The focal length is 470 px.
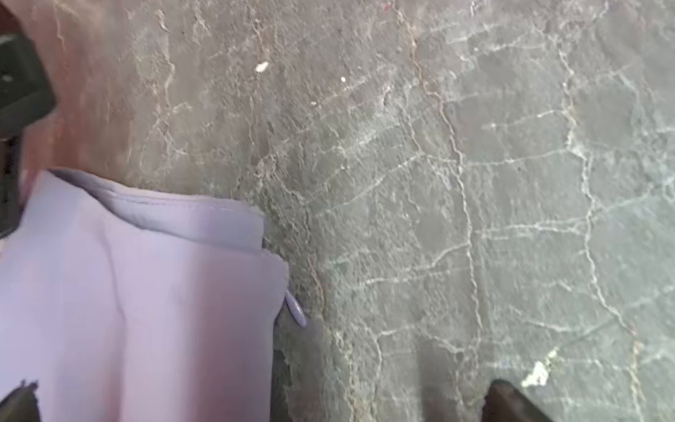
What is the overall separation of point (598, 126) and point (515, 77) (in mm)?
27

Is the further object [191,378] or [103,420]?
[103,420]

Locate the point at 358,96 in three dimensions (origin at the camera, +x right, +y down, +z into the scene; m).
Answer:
(0.007, -0.041, 0.178)

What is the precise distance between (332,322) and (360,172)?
1.90 inches

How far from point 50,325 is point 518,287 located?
0.541 feet

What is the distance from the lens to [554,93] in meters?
0.152

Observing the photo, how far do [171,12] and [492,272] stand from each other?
191 mm

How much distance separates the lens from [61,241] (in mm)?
182

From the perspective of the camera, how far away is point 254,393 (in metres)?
0.148

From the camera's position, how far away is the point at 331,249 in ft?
0.561

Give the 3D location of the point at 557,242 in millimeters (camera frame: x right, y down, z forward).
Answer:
(59, 7, 145)

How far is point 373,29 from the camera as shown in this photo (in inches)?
7.10

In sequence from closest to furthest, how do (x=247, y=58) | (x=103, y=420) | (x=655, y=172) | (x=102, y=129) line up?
(x=655, y=172)
(x=103, y=420)
(x=247, y=58)
(x=102, y=129)

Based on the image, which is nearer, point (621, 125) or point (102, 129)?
point (621, 125)

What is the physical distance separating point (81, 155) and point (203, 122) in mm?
83

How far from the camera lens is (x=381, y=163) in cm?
16.9

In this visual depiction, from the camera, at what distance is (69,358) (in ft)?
0.564

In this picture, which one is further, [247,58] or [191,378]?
[247,58]

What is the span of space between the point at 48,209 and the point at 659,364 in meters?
0.207

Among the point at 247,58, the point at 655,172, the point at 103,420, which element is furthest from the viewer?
the point at 247,58

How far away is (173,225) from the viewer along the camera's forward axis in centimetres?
15.8

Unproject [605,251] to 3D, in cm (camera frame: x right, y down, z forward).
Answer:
(6.9, 0.8, 14.1)

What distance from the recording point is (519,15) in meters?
0.160
